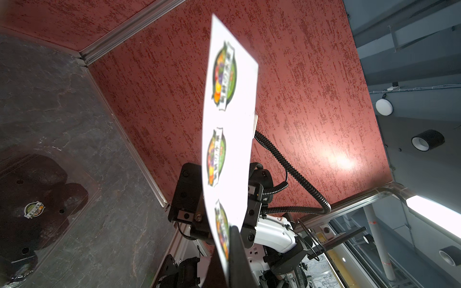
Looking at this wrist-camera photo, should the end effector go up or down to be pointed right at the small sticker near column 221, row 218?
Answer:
up
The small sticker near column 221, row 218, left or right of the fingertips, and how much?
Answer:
4 millimetres to the left
